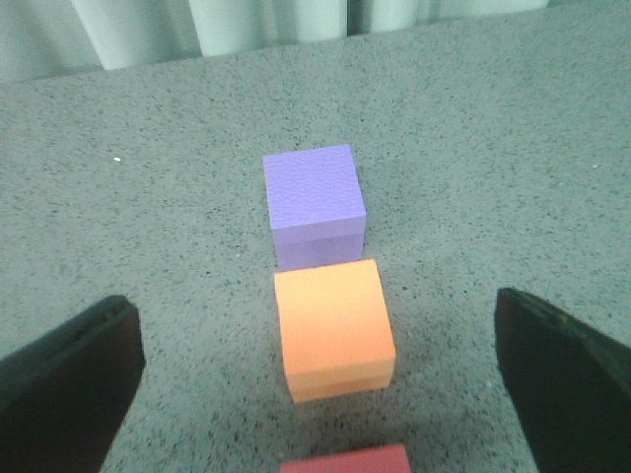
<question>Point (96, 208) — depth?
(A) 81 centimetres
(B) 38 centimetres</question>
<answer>(B)</answer>
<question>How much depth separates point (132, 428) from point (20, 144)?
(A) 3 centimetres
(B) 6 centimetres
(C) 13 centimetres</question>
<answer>(C)</answer>
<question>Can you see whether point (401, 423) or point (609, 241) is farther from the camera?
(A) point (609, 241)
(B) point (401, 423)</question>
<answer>(A)</answer>
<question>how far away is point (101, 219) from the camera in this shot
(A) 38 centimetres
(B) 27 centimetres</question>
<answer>(A)</answer>
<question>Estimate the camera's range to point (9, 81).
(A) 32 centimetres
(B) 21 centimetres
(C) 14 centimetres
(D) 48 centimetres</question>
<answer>(D)</answer>
